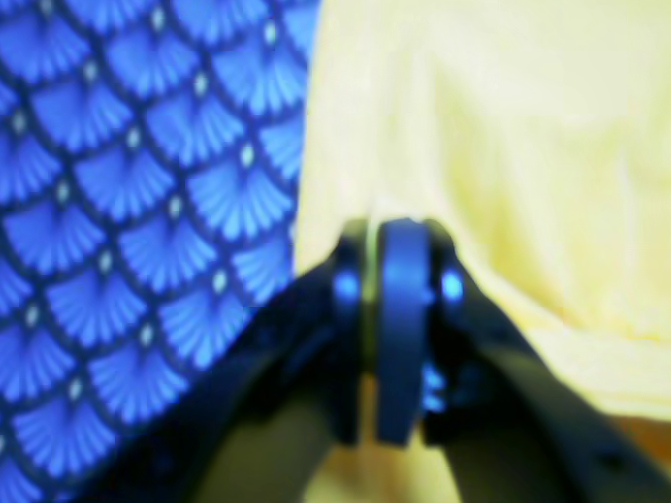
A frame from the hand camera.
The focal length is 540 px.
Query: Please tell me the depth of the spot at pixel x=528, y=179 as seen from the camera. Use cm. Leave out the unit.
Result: 16.1
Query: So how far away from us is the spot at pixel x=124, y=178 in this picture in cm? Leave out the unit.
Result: 17.9
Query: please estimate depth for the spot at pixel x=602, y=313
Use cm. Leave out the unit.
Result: 15.2
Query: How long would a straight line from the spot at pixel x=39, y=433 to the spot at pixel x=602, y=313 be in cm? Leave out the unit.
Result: 17.4
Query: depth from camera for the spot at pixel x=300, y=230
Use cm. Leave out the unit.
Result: 16.7
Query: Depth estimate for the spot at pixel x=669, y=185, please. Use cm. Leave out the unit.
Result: 15.6
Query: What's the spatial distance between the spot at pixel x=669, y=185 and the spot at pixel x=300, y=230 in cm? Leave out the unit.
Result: 11.2
